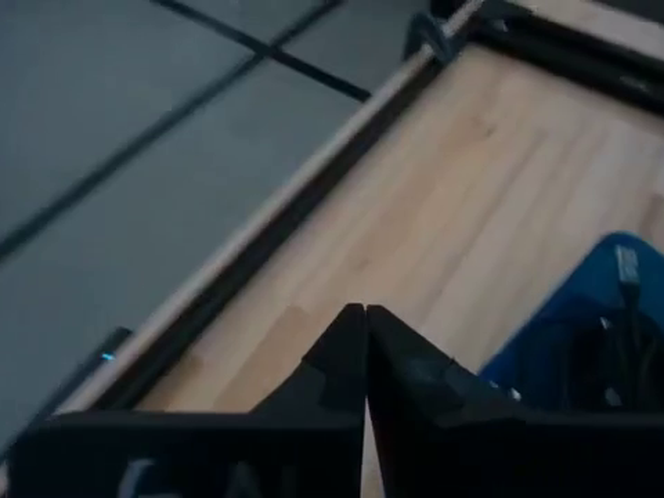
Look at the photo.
So how far is the spot at pixel (4,139) from the spot at pixel (154,303)?
a. 6.1 ft b. 21.2 ft c. 11.4 ft d. 3.3 ft
=> d
So how far is the spot at pixel (418,122) from the spot at pixel (426,166)?
a. 1.0 ft b. 0.1 ft c. 0.2 ft d. 0.5 ft
=> c
So how far is the spot at pixel (244,78) from the spot at pixel (325,323)?
a. 2.3 ft b. 3.7 ft c. 5.9 ft
=> c
Estimate the distance between the camera and the spot at pixel (325,323).
a. 0.6 ft b. 1.2 ft
=> b
If I'm looking through this camera, how far away is the spot at pixel (154,303)?
a. 0.5 ft b. 4.3 ft c. 1.1 ft d. 2.2 ft
=> b
